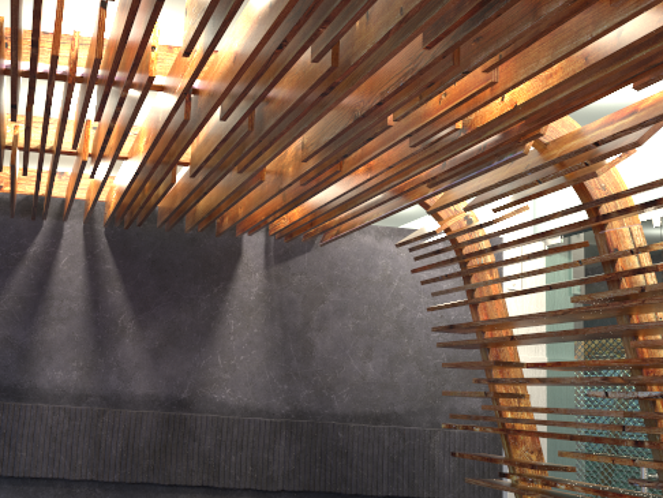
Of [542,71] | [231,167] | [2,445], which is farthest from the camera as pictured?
[2,445]

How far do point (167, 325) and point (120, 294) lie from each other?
0.37 meters

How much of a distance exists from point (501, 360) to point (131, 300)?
278cm

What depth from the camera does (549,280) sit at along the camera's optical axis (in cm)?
869

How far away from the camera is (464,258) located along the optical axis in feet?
21.2

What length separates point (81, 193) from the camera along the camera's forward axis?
26.4ft

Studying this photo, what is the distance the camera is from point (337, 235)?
7894 mm

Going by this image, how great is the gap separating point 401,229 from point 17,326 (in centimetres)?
273

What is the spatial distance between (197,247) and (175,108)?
12.3ft

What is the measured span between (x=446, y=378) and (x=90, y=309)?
2.50m

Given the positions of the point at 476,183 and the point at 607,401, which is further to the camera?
the point at 607,401

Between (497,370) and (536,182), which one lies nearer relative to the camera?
(536,182)

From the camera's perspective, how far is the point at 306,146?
539 cm

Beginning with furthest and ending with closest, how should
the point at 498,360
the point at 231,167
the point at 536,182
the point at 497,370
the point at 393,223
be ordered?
the point at 393,223 → the point at 497,370 → the point at 498,360 → the point at 231,167 → the point at 536,182

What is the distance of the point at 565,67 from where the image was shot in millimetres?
3938

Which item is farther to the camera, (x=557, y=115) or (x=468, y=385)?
(x=468, y=385)

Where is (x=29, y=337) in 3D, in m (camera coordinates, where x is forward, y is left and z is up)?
(7.87, 1.98, -0.58)

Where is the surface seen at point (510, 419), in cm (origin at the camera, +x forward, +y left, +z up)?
(629, -89, -84)

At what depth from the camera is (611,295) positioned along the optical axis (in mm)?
5052

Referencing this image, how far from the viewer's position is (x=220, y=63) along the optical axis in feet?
14.3

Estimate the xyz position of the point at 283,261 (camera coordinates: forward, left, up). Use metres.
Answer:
(8.36, 0.34, -0.08)

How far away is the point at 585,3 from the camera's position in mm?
3192

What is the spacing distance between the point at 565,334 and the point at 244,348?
10.4ft
